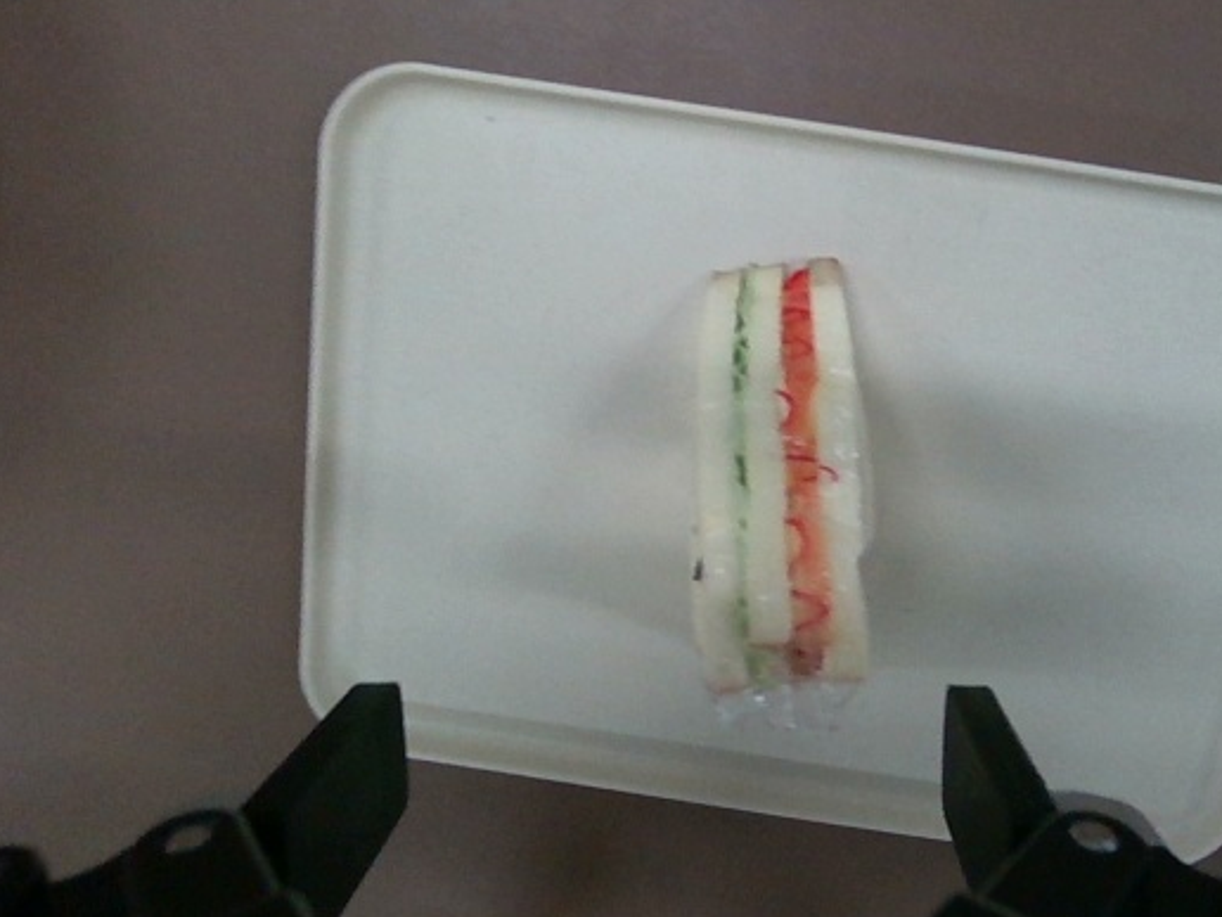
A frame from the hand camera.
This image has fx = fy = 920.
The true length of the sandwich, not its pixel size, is 13.9cm.
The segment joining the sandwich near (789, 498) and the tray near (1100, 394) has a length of 13.7cm.
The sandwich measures 5.1cm across.
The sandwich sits 26.8cm from the camera.
